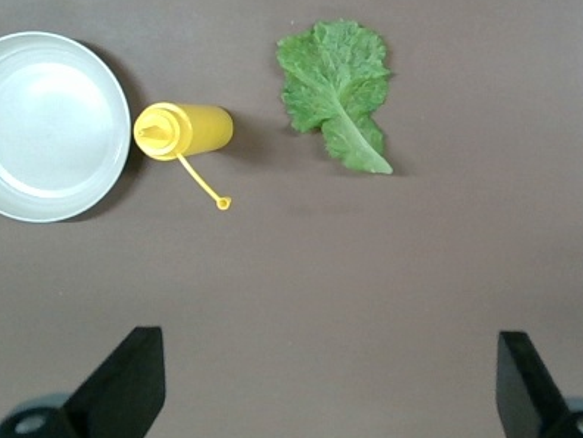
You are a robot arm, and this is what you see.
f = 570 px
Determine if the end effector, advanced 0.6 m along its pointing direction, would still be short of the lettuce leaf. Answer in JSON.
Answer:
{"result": false}
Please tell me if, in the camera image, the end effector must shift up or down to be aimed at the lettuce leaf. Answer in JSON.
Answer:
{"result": "up"}
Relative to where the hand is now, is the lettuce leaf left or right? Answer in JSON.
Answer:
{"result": "left"}
